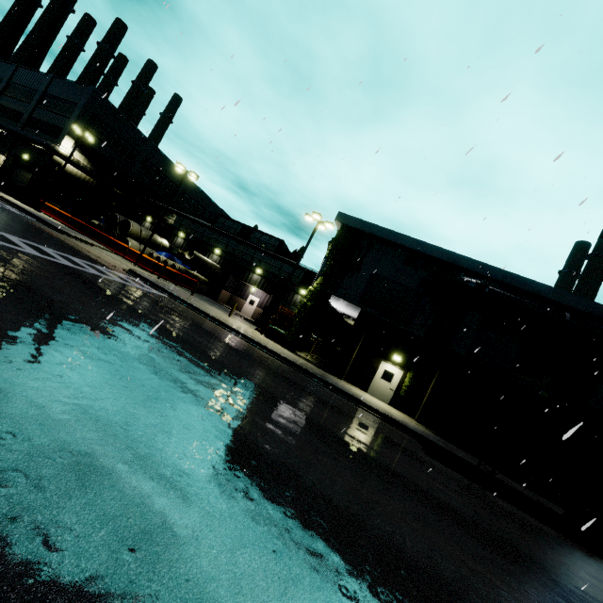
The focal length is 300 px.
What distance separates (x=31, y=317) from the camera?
618 centimetres

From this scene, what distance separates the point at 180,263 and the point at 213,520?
3444 centimetres

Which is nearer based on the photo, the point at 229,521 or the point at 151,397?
the point at 229,521

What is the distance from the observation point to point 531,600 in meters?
5.18

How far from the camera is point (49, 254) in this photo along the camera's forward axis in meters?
13.5

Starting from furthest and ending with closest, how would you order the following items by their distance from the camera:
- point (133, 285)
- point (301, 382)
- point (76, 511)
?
point (133, 285) > point (301, 382) > point (76, 511)

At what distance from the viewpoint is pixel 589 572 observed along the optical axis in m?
8.12

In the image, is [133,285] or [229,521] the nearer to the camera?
[229,521]

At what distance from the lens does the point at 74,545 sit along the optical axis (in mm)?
2439

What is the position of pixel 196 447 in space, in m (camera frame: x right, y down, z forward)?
(-1.62, 2.24, 4.64)

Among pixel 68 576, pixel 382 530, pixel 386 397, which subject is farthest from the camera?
pixel 386 397

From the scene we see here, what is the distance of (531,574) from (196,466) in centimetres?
733

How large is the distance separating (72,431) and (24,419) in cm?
49

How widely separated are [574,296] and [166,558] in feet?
72.7

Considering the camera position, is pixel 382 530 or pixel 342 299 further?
pixel 342 299

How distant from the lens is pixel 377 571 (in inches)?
155

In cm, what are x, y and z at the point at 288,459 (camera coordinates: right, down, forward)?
(-24, 303, 578)

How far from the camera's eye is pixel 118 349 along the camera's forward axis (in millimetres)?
6871

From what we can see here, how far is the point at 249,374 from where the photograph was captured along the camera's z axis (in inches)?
415

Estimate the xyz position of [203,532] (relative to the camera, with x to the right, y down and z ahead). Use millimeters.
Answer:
(-1036, 2433, 3172)

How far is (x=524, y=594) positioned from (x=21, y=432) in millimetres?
8065

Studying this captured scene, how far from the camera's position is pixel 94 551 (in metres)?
2.47

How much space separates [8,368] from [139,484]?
2.67 metres
